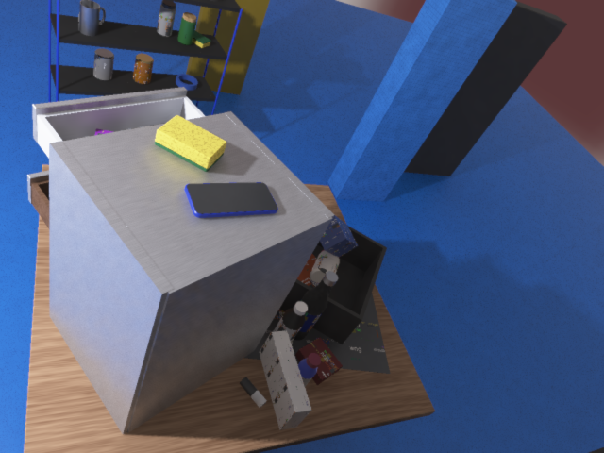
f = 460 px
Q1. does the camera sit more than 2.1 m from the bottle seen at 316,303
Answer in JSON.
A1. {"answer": false}

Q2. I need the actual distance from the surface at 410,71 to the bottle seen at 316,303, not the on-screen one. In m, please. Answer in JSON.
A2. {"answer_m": 1.52}

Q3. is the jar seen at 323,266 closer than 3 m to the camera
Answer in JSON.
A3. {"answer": true}

